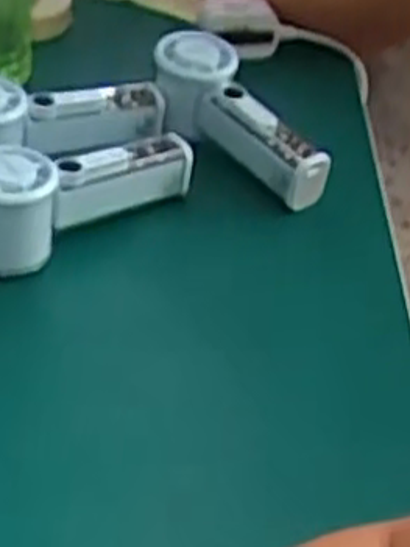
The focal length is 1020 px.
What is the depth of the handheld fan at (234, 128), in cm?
68.2
